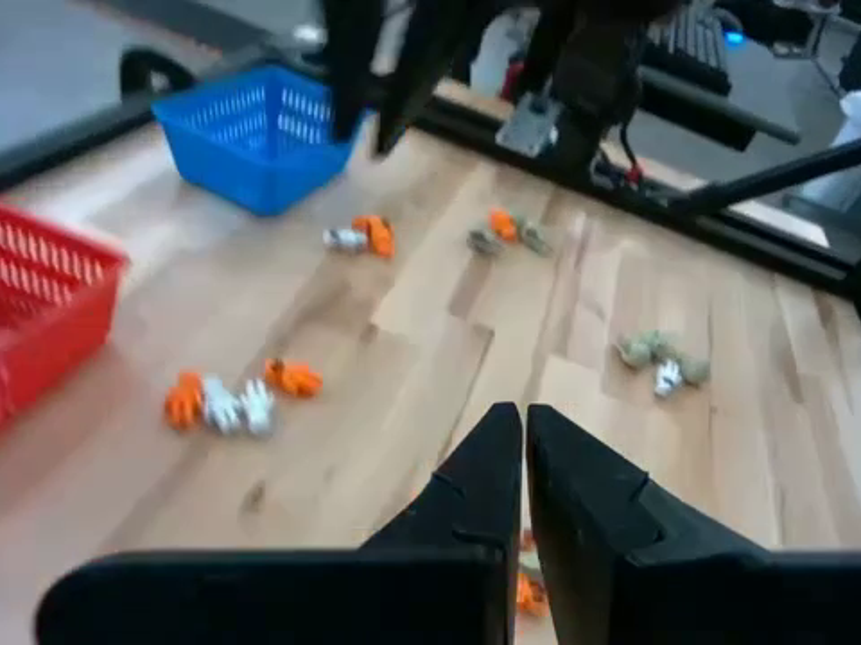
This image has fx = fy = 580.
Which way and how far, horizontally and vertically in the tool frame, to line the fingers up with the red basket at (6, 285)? Left: 29.0 cm and down: 3.8 cm.
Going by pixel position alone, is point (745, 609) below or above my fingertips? Below.
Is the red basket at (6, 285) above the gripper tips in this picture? Yes.
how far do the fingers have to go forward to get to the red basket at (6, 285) About 23.5 cm.
